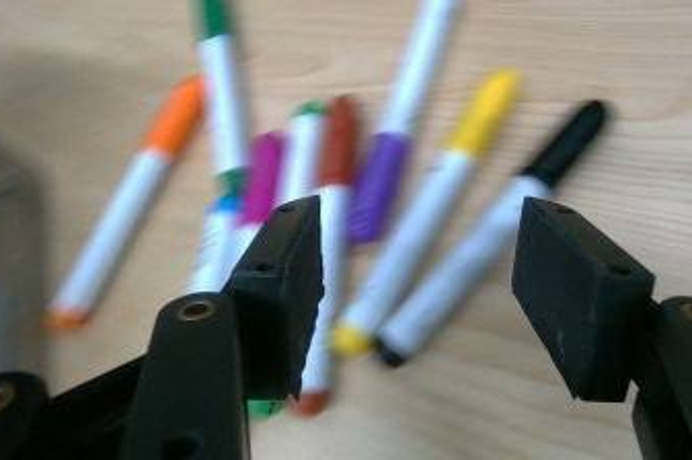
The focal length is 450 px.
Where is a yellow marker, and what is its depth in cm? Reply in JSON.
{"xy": [382, 288], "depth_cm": 17.1}
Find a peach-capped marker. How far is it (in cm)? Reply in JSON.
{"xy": [72, 307], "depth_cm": 19.7}
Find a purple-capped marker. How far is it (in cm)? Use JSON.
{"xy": [380, 175], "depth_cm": 18.4}
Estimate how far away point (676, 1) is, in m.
0.200
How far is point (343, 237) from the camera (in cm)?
18.5
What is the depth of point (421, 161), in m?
0.200
